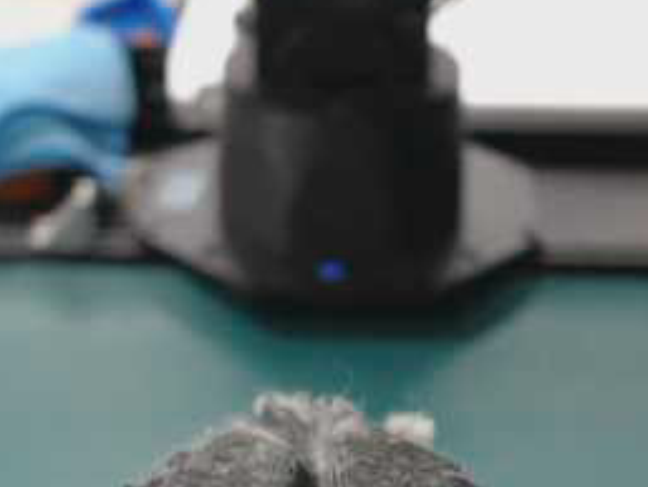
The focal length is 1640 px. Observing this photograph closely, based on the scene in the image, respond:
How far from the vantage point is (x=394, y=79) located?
0.755 metres

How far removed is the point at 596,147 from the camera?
95.6 centimetres

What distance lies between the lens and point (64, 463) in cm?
68.0

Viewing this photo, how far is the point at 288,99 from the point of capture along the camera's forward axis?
2.482 ft

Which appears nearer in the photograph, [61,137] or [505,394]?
[505,394]

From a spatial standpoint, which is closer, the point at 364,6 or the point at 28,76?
the point at 364,6

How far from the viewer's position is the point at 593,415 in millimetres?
721

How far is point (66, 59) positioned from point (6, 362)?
0.734 feet

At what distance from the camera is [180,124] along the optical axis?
0.965m

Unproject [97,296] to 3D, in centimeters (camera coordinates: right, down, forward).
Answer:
(-11.2, 2.6, 81.1)

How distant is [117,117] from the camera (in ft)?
3.001

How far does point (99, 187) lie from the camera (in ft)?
2.886

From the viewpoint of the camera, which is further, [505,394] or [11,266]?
[11,266]

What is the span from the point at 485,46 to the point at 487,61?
2.7 centimetres

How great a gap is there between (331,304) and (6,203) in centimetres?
21.2

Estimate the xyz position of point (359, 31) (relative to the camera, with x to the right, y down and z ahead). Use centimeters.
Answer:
(1.6, -9.3, 73.5)

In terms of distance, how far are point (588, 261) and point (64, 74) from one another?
0.301 meters

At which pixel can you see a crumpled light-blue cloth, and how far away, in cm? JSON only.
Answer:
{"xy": [1, 112], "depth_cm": 86.5}
